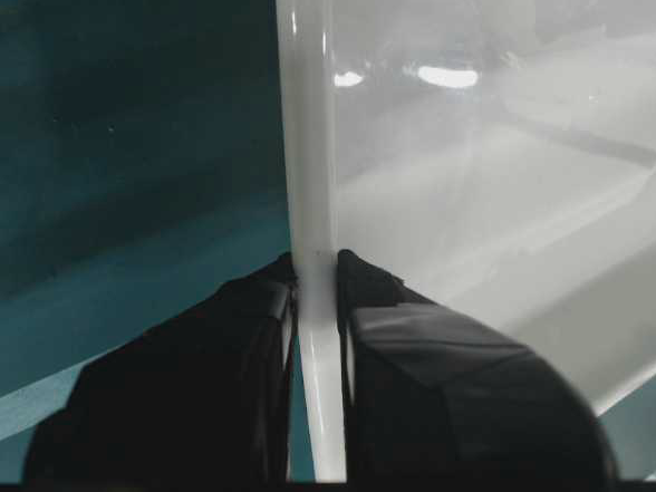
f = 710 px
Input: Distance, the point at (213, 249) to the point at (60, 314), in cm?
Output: 3.9
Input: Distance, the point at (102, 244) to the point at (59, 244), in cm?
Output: 0.9
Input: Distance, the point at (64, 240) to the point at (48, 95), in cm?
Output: 3.3
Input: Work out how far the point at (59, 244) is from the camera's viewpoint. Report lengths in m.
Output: 0.154
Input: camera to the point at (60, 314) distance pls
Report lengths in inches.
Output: 6.4
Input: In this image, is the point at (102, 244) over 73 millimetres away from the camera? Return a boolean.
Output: true
